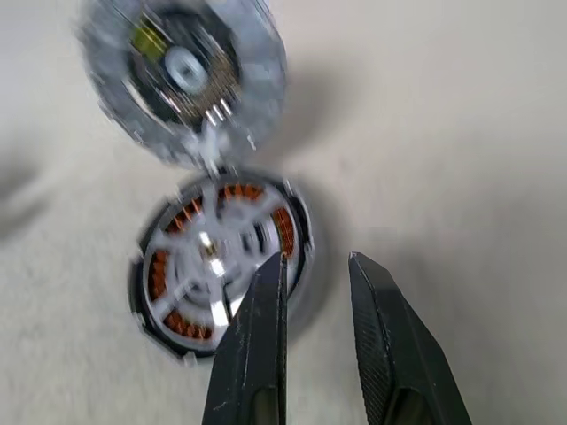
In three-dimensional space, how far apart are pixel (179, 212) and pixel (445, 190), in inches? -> About 4.4 inches, straight-line.
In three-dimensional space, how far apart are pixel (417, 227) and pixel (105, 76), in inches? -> About 5.5 inches, straight-line.
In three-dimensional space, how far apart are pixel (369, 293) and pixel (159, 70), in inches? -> About 5.0 inches, straight-line.
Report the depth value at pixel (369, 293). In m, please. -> Close to 0.081 metres.
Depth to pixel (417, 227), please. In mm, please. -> I'd say 134 millimetres.
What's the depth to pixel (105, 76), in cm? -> Roughly 14.3 centimetres.
